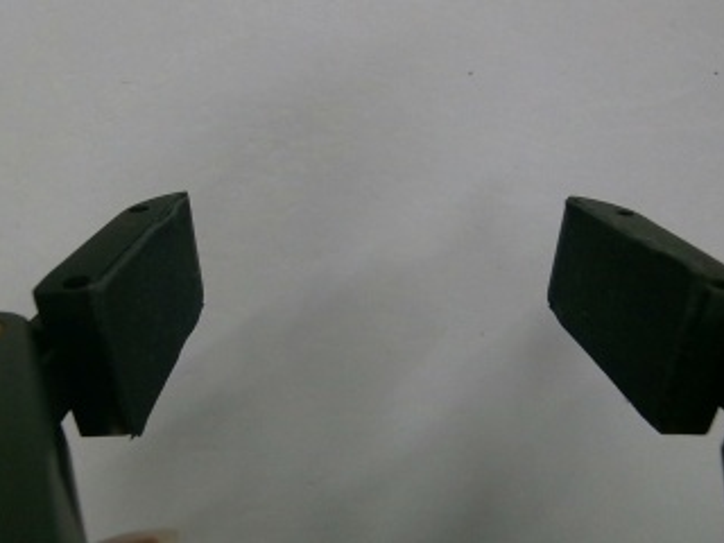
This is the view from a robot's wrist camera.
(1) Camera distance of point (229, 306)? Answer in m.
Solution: 0.125 m
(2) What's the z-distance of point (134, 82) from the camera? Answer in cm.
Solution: 14.8 cm
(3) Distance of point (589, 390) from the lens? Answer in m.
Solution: 0.120 m
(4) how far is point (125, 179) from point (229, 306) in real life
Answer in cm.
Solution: 5.0 cm
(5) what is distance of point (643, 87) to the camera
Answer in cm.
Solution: 15.0 cm
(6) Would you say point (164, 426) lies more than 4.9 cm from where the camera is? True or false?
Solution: true
